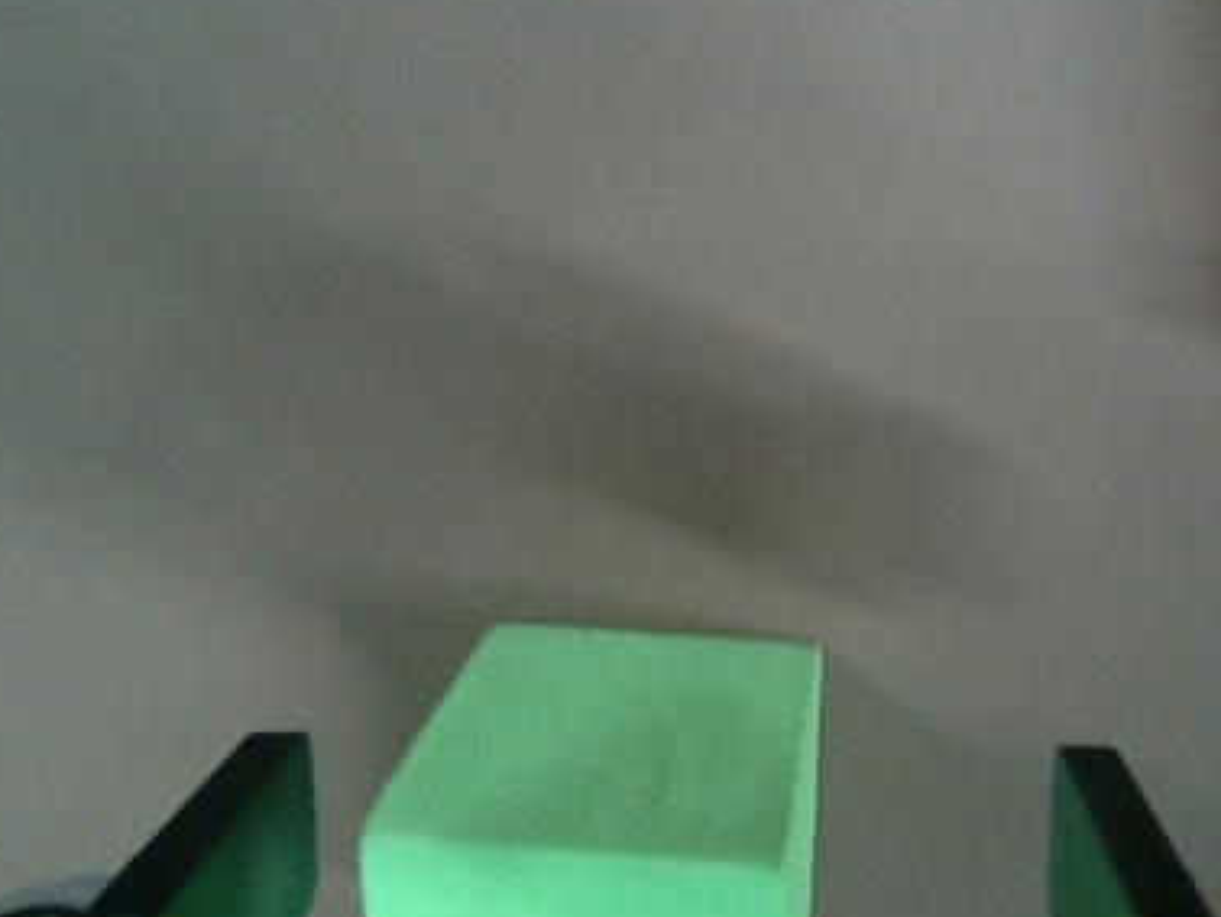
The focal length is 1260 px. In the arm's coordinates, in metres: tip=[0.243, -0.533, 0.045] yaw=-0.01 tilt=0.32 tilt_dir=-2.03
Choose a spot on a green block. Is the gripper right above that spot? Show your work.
Green block: at (584, 853)
Spot straight below the gripper: (686, 806)
Error right in the picture ≈ -0.012 m
Error up in the picture ≈ -0.001 m
Picture right, in the arm's axes = (cos(yaw), sin(yaw)) = (cos(-0.01), sin(-0.01)) = (1.000, -0.010)
Picture up, in the arm's axes = (-sin(yaw), cos(yaw)) = (0.010, 1.000)
Move = error right × picture right + error up × picture up = -0.012 × (1.000, -0.010) + (-0.001) × (0.010, 1.000) = (-0.012, -0.001) m
Goal = tip + move = (0.243, -0.533) + (-0.012, -0.001) = (0.231, -0.534) m
Length of the move = √((-0.012)² + (-0.001)²) = 0.012 m
Lined up (within 0.02 m)? 0.012 < 0.02, so yes
